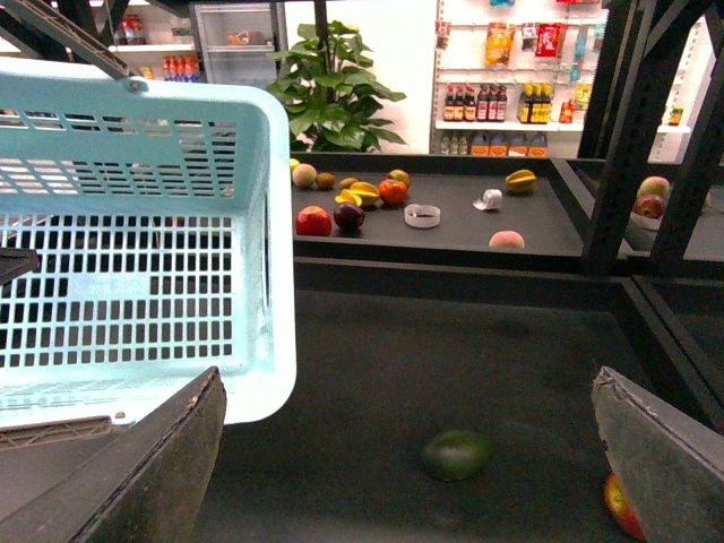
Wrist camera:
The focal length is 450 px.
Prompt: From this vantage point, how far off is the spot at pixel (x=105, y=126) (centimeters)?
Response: The spot at pixel (x=105, y=126) sits about 37.0 centimeters away.

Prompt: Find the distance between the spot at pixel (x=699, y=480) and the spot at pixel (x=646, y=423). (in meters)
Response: I'd say 0.012 meters.

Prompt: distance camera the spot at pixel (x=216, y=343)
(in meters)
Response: Somewhere near 0.505 meters.

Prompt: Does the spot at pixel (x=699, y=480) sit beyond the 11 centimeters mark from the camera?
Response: no

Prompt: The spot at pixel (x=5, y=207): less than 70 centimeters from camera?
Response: yes

